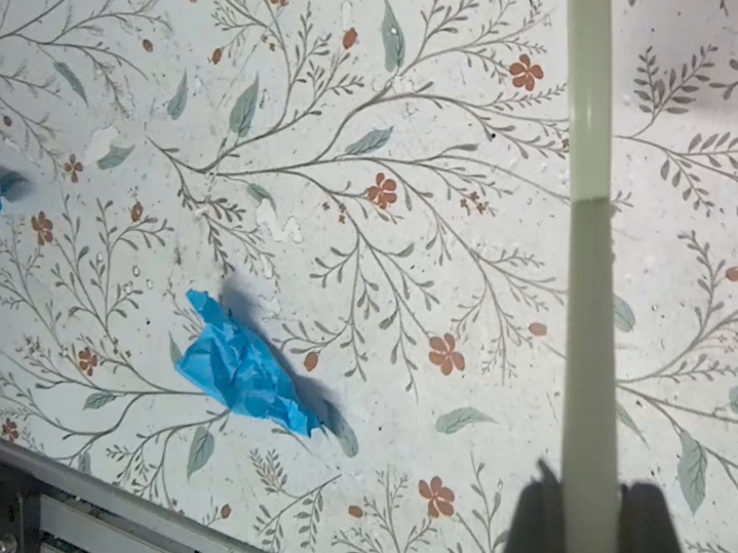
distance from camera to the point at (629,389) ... 27 cm.
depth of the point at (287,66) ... 35 cm.
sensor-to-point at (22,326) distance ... 52 cm.
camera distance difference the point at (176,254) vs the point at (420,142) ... 11 cm.
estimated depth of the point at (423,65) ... 30 cm.
